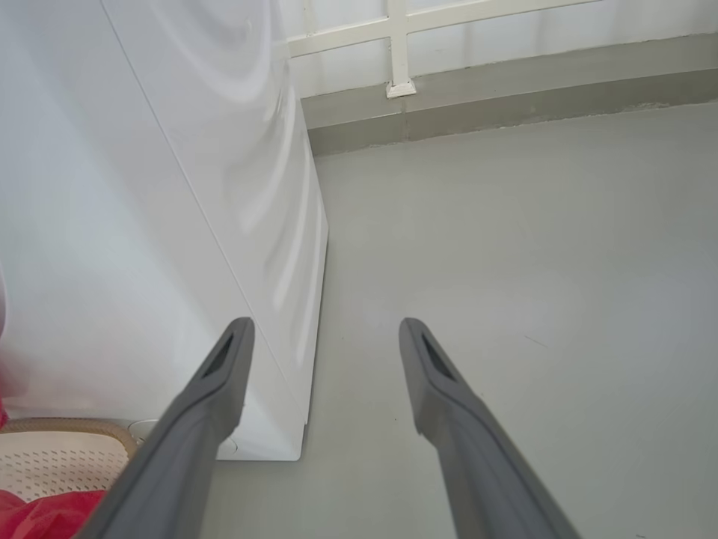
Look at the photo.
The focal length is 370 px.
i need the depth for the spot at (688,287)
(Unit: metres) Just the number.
0.500
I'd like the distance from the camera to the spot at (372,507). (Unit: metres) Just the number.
0.374
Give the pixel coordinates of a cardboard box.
Not in the image.
